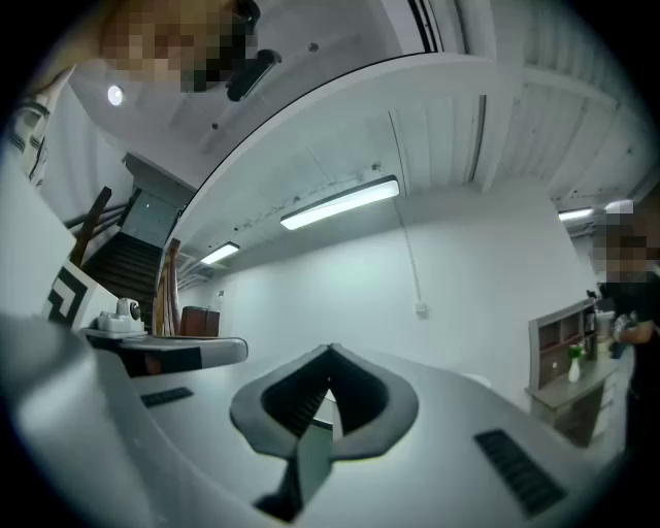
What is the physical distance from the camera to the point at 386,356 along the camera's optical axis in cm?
127.4

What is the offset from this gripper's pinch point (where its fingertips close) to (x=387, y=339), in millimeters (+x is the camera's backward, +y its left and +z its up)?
(-1215, -537, -638)

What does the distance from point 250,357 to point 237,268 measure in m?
1.702

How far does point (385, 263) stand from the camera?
5.136 feet

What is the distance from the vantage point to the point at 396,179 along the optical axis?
1075 millimetres

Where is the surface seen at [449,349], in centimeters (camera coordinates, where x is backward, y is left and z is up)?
(-104.5, -101.5, -71.4)

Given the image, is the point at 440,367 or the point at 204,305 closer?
the point at 440,367

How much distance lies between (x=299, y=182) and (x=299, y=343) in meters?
1.818

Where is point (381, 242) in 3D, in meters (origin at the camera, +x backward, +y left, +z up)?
(-1.655, -0.559, 0.249)

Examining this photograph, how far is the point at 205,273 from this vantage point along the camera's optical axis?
10.986 feet

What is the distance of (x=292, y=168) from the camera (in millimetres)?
1326

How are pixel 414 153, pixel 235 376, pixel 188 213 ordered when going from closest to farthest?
1. pixel 414 153
2. pixel 188 213
3. pixel 235 376

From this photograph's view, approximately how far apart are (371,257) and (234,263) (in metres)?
2.808

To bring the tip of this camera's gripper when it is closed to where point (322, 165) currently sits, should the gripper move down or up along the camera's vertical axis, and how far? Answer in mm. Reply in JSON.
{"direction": "up", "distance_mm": 997}

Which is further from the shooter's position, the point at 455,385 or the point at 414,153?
the point at 414,153

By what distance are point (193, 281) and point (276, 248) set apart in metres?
3.302

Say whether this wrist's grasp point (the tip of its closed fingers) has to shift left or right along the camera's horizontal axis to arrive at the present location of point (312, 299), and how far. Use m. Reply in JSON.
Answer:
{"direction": "left", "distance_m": 0.198}

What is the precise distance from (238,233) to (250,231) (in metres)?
0.222

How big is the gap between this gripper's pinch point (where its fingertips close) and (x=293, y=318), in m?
1.925

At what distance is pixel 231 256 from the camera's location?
3.110 meters

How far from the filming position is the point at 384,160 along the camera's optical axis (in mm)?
1258

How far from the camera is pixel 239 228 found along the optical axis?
218.7cm

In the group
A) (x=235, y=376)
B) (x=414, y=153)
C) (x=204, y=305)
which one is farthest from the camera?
(x=204, y=305)

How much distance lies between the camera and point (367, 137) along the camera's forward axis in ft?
3.474

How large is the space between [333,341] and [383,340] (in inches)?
20.32

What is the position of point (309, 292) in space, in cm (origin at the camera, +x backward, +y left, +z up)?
(-188.1, 24.9, -33.0)

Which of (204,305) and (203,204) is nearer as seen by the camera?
(203,204)
